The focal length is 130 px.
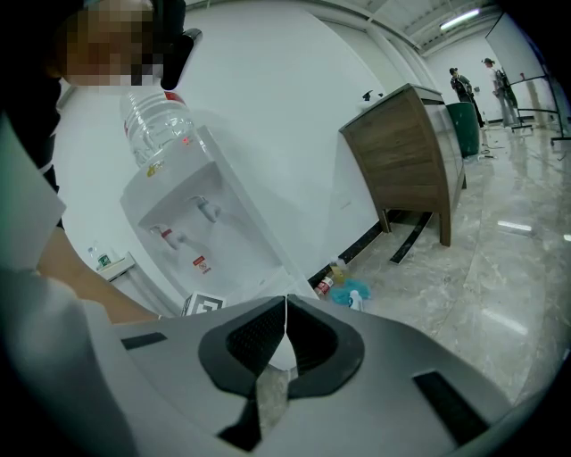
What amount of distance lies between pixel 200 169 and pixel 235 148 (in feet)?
1.244

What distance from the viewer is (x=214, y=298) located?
0.720 ft

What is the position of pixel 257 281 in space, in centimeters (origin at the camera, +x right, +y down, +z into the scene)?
(-7.2, 13.8, 32.2)

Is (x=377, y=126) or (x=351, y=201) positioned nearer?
(x=377, y=126)

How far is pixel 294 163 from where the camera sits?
0.615 m

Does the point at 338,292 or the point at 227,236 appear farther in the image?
the point at 338,292

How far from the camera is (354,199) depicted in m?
0.731

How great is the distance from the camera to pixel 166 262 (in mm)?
264

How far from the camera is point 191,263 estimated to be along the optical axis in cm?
29.4

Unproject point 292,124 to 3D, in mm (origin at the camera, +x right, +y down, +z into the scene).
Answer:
(32, -512, 581)

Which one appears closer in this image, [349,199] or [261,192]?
[261,192]

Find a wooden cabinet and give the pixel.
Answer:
(409, 161)

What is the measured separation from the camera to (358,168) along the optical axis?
0.711 meters

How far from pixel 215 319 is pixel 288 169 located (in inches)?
25.29

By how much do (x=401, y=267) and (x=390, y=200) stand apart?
14.51 inches

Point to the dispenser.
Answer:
(193,233)

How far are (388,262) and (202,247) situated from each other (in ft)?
2.712

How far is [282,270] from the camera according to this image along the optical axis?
0.321 m

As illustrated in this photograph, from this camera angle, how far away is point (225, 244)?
1.011 ft
